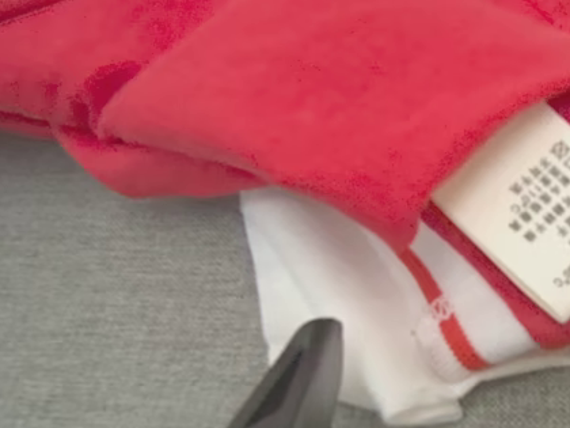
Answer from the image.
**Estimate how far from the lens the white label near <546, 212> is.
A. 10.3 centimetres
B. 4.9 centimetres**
A. 10.3 centimetres

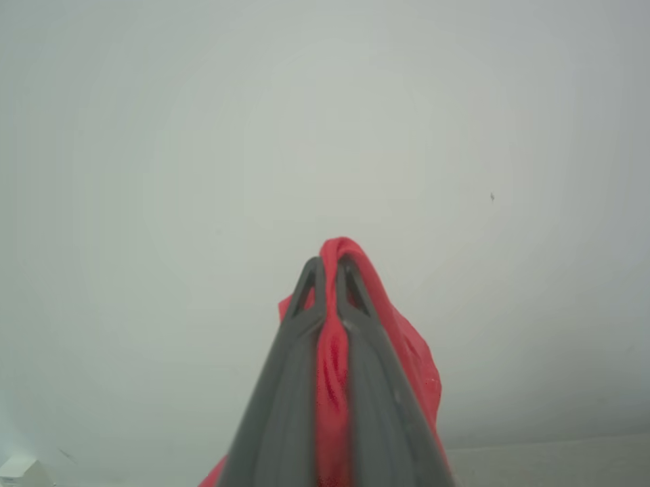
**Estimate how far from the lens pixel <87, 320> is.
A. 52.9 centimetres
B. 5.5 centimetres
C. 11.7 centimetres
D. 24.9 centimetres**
A. 52.9 centimetres

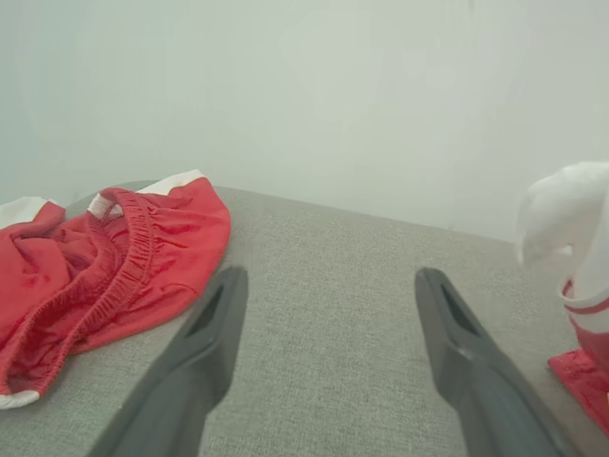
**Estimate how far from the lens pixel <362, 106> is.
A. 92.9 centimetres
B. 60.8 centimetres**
B. 60.8 centimetres

